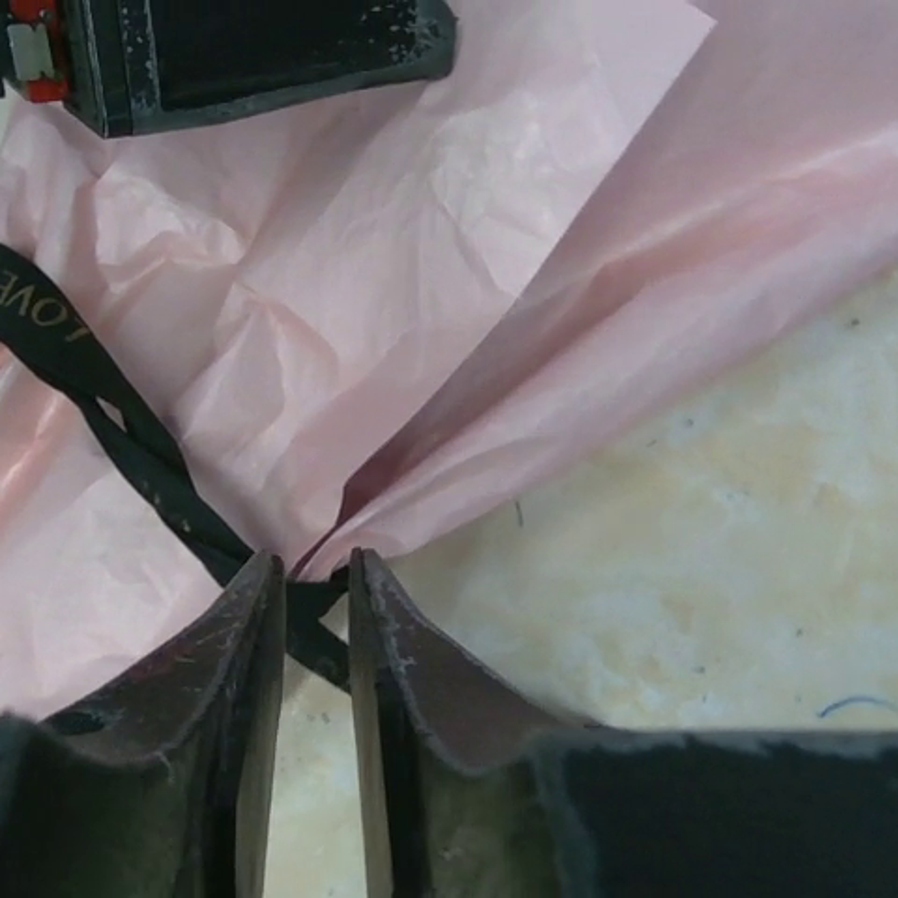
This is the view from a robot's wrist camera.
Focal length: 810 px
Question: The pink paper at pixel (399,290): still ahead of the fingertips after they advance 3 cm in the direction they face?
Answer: Yes

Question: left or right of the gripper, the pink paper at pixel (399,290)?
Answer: Right

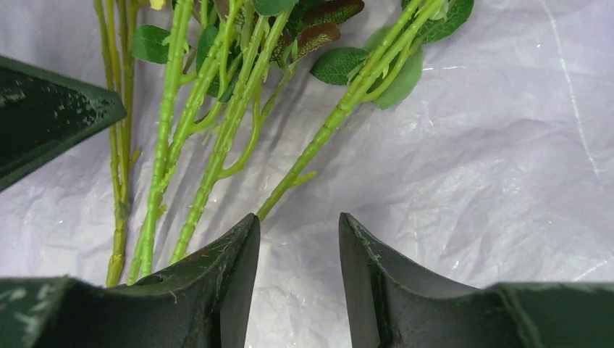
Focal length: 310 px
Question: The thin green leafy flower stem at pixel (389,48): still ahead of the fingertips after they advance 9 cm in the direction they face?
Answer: No

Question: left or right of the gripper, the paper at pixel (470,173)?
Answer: Right

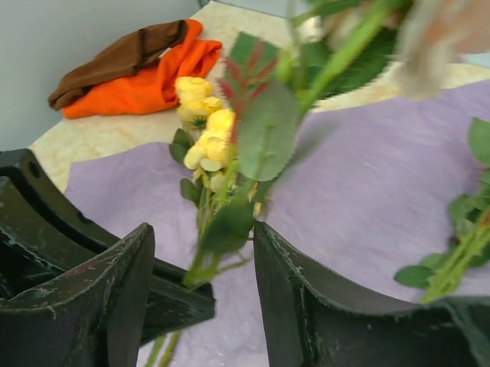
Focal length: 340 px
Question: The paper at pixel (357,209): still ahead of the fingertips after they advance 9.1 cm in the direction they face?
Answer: Yes

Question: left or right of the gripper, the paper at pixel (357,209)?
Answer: Right

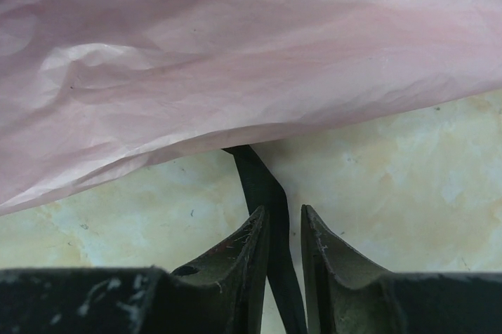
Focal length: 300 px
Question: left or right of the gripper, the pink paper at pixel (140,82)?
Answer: Left

